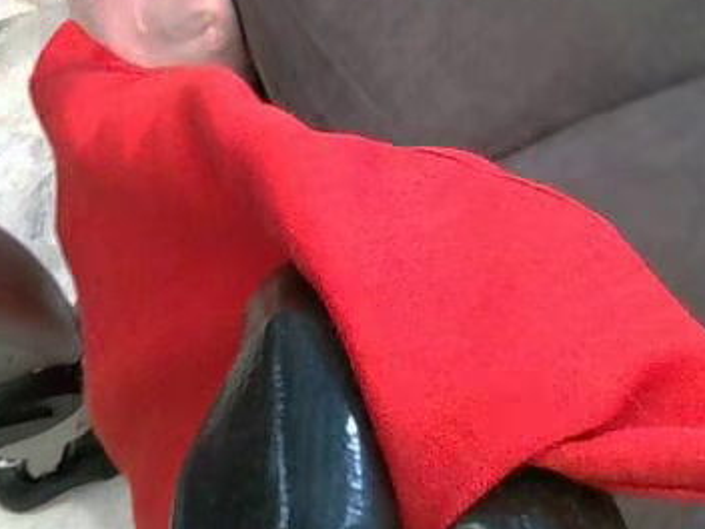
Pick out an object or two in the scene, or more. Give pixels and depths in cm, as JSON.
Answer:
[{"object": "red fabric", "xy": [455, 273], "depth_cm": 7.4}]

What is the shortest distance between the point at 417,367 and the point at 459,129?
45.0 centimetres

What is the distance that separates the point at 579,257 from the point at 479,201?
0.46 inches

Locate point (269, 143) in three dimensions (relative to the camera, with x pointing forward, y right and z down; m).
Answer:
(0.096, -0.010, -0.015)

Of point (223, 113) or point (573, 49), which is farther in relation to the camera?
point (573, 49)

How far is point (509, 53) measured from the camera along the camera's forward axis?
1.647 ft

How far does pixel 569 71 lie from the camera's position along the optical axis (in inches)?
19.52

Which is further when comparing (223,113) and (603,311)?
(223,113)

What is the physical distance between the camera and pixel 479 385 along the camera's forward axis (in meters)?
0.064

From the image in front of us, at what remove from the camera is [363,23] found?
544mm

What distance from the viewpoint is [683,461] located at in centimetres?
6.5

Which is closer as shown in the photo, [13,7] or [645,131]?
[645,131]

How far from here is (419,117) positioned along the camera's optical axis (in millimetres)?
513

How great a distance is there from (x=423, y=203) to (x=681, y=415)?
3.0 centimetres

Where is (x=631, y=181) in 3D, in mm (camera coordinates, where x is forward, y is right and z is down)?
(456, 154, -47)

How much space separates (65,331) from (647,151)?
13.71 inches

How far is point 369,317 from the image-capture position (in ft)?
0.224

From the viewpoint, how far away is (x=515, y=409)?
0.063m
